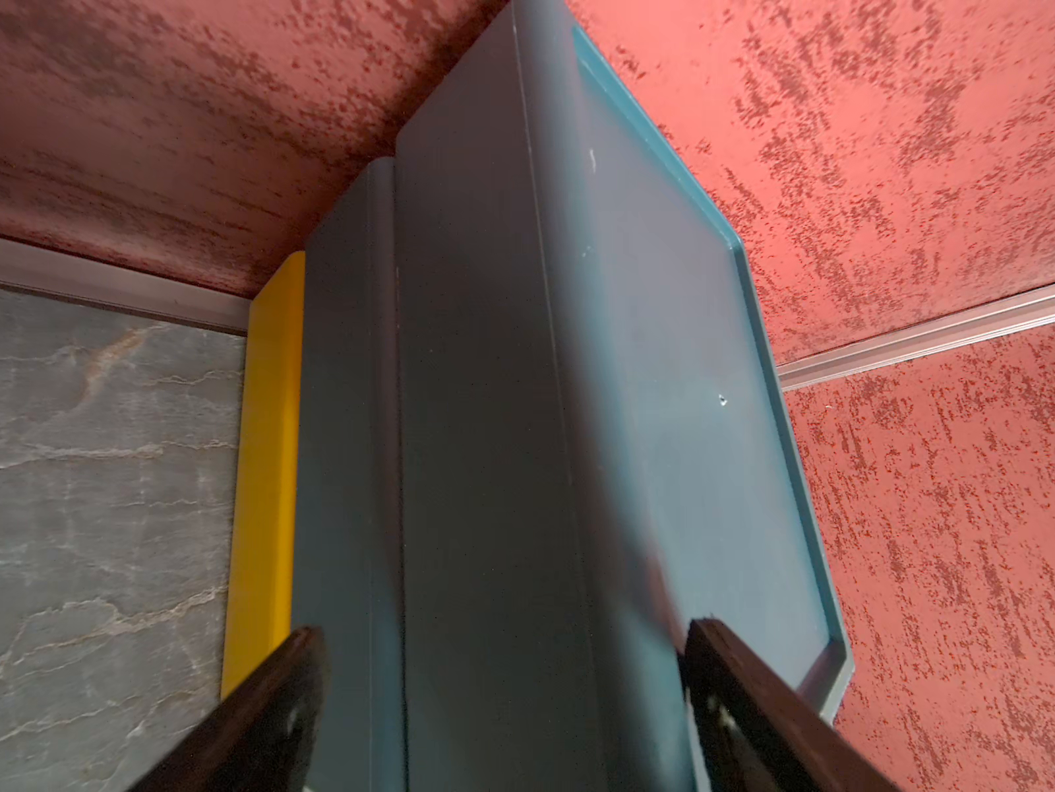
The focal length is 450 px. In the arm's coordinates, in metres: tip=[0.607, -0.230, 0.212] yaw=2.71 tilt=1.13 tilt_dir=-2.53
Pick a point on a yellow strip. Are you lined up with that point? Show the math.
Yellow strip: at (258, 598)
Spot straight below the gripper: (507, 644)
Offset right in the image ≈ -0.002 m
Offset up in the image ≈ 0.012 m
Image right, in the arm's axes = (cos(yaw), sin(yaw)) = (cos(2.71), sin(2.71)) = (-0.908, 0.418)
Image up, in the arm's axes = (-sin(yaw), cos(yaw)) = (-0.418, -0.908)
Move = offset right × image right + offset up × image up = -0.002 × (-0.908, 0.418) + 0.012 × (-0.418, -0.908) = (-0.003, -0.012) m
Goal = tip + move = (0.607, -0.230) + (-0.003, -0.012) = (0.604, -0.242) m
Length of the move = √((-0.003)² + (-0.012)²) = 0.012 m
Lined up (within 0.02 m)? 0.012 < 0.02, so yes
